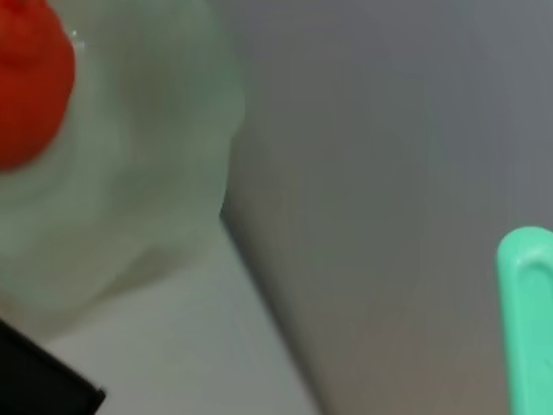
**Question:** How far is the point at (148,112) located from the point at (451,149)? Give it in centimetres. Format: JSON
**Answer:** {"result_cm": 15.8}

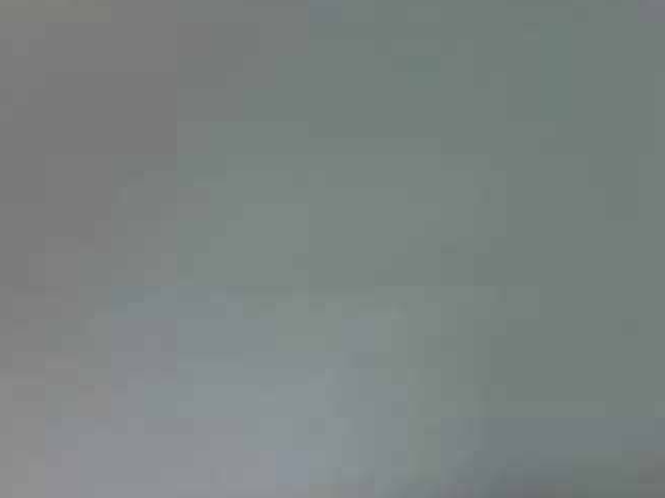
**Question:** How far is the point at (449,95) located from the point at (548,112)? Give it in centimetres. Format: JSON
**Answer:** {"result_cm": 2.1}

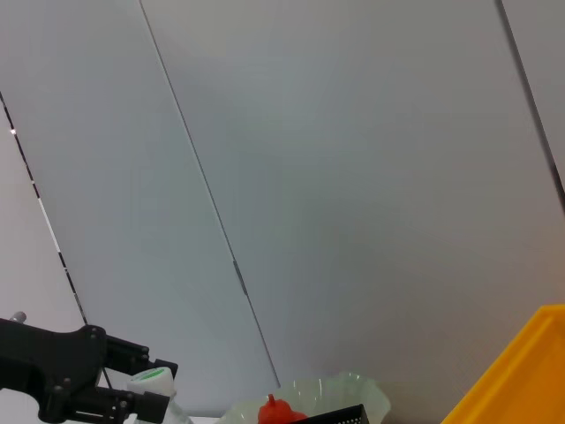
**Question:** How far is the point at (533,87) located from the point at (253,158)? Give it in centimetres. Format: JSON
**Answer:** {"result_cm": 30.8}

